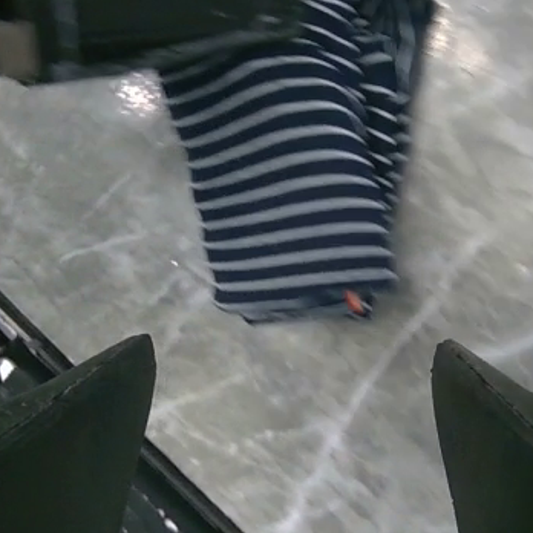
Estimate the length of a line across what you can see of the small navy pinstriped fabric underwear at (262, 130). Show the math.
Physical size ≈ 7.6 cm
Endpoints: (174, 118), (407, 151)
Apparent size = √((407 - 174)² + (151 - 118)²) = 235 px
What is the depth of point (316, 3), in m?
0.176
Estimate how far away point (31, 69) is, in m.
0.103
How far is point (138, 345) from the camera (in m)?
0.141
